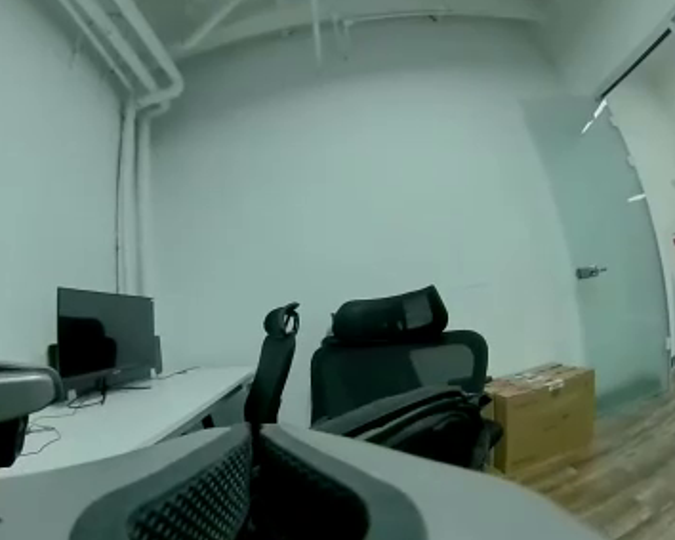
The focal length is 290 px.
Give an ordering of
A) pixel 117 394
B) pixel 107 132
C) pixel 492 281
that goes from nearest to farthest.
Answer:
pixel 117 394 < pixel 107 132 < pixel 492 281

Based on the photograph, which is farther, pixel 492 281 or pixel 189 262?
pixel 492 281

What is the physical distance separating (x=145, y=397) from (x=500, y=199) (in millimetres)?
2578

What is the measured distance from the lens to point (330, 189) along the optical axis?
6.652 feet

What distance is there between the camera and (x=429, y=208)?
6.854 feet

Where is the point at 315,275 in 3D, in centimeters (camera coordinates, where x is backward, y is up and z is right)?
(-191.2, -3.7, -14.0)

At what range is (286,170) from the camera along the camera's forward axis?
2.014m

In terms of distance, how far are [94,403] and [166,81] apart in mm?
2342

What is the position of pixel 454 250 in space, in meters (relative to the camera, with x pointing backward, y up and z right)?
(-2.054, 0.133, 0.820)

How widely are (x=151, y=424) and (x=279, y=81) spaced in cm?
254.9

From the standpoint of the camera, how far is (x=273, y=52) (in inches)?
87.67

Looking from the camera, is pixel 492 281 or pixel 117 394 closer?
pixel 117 394

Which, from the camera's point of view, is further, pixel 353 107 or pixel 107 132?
pixel 353 107

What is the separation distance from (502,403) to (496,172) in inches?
64.04

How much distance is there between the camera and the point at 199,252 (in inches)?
71.99

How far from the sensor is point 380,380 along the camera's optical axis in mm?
871

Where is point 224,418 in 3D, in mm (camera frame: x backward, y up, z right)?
(-1589, -949, -674)

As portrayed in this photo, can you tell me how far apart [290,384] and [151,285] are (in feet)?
3.840

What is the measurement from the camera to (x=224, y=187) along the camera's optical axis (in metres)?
1.932

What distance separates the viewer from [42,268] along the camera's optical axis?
863 millimetres

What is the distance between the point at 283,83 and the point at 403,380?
2.374 meters

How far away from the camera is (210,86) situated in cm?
209.1

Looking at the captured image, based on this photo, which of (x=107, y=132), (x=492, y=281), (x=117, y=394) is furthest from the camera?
(x=492, y=281)
